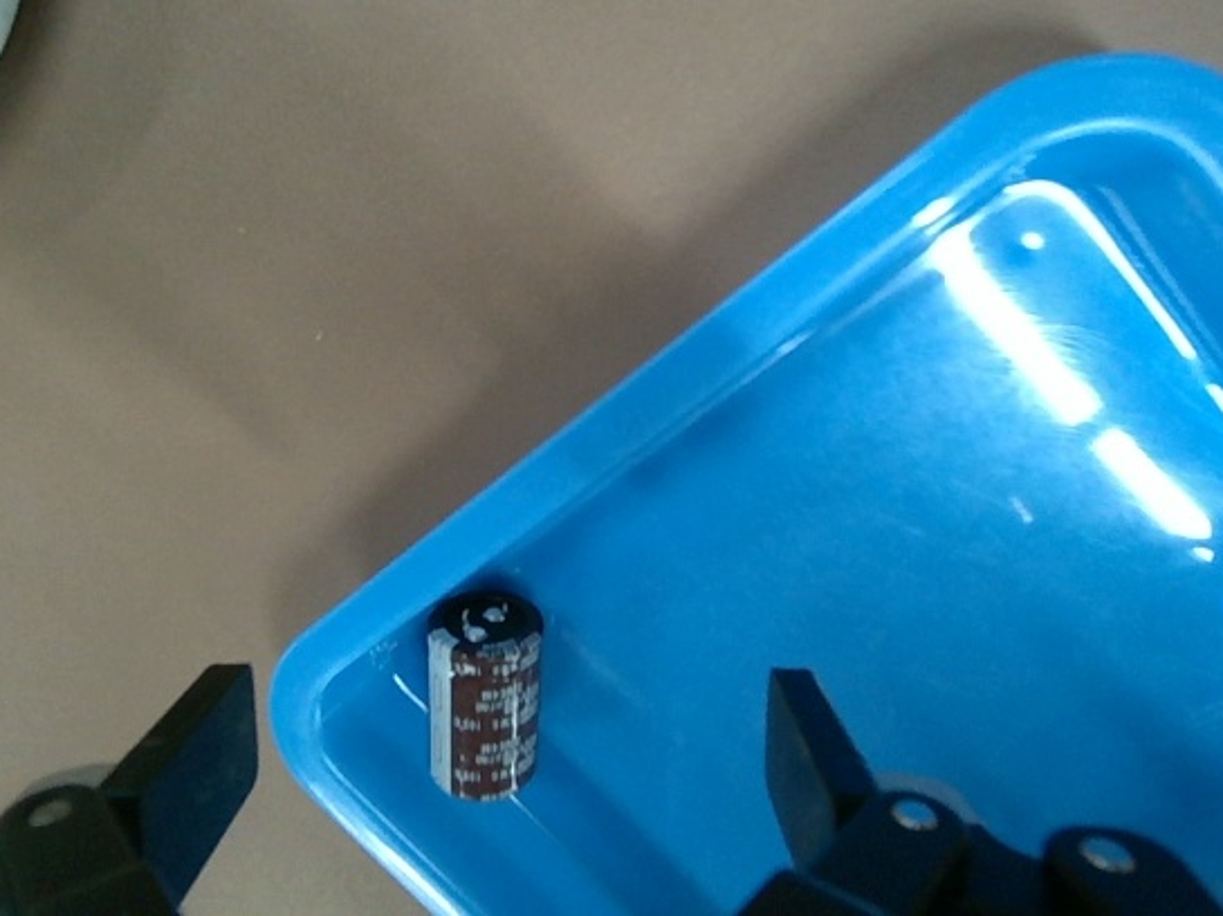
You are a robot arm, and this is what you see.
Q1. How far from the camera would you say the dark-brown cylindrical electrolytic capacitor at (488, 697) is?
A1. The camera is 21.6 cm from the dark-brown cylindrical electrolytic capacitor at (488, 697).

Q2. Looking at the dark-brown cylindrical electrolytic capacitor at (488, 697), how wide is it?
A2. The dark-brown cylindrical electrolytic capacitor at (488, 697): about 2.8 cm.

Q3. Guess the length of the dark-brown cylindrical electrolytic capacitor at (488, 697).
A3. My estimate is 5.4 cm.

